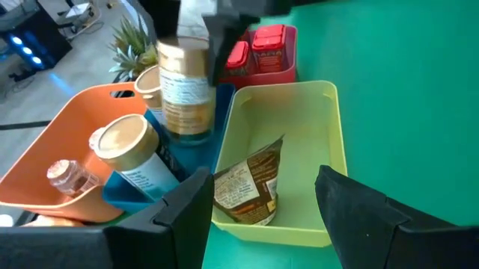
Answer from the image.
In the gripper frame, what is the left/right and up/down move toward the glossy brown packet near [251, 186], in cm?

0.1 cm left, then 7.2 cm down

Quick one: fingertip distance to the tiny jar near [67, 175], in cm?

About 32.8 cm

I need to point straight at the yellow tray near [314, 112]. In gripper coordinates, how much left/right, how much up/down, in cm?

9.5 cm right, then 3.1 cm down

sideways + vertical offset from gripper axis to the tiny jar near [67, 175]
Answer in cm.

24.6 cm left, then 10.4 cm down

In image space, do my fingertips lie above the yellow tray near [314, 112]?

No

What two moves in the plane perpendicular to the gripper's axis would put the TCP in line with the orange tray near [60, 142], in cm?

29.0 cm left, then 7.8 cm down

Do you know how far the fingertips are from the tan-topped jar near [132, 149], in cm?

About 17.7 cm

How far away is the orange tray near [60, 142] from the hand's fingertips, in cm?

About 39.0 cm

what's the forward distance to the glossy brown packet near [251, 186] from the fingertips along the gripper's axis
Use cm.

About 11.2 cm

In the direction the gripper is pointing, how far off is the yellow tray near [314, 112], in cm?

About 24.8 cm

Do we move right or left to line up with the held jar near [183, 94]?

Left

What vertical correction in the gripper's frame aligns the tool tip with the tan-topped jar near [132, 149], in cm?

3.8 cm down

